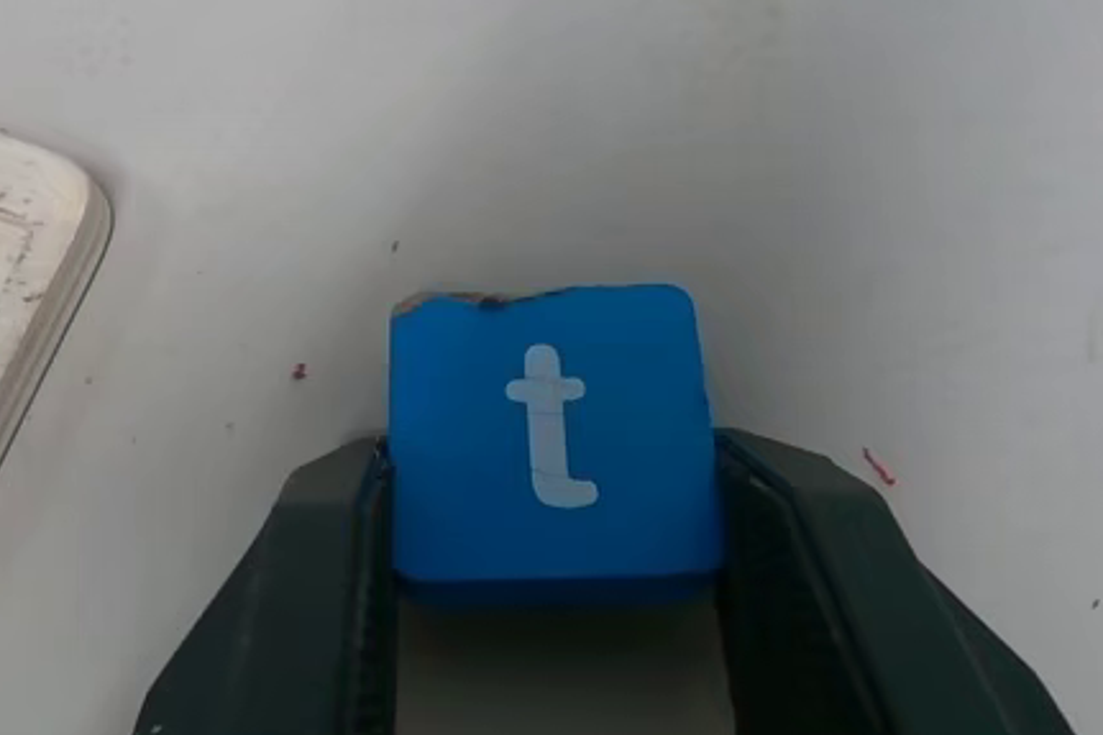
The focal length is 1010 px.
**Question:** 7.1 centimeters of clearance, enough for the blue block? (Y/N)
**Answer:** Y.

